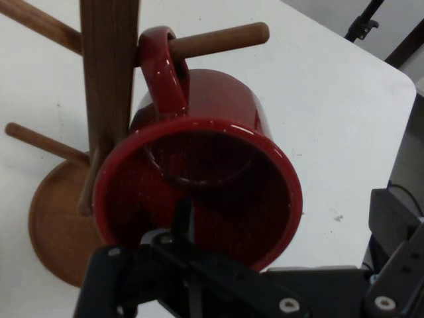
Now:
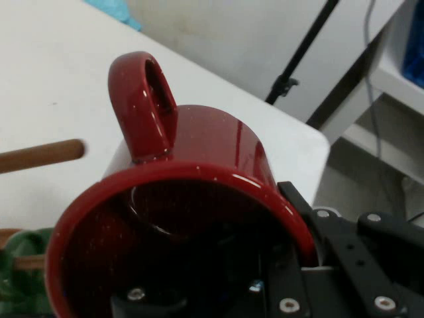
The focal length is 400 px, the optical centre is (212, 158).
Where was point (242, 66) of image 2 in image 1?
[310, 10]
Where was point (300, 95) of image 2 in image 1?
[370, 43]
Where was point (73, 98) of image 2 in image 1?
hidden
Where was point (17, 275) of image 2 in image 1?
hidden
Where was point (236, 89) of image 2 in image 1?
[320, 26]
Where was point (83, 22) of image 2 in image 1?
out of view
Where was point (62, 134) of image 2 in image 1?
hidden
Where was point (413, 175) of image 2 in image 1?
out of view
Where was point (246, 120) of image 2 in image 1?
[330, 59]
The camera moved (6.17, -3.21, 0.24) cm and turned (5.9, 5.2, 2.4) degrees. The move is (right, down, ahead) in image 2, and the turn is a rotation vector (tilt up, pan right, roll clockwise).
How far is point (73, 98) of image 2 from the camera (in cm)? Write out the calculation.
Same point in image 1: hidden, so can't triangulate
Depth by eye ≈ 55.0 cm
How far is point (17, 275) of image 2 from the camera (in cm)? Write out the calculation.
Same point in image 1: hidden, so can't triangulate
Depth by eye ≈ 29.0 cm
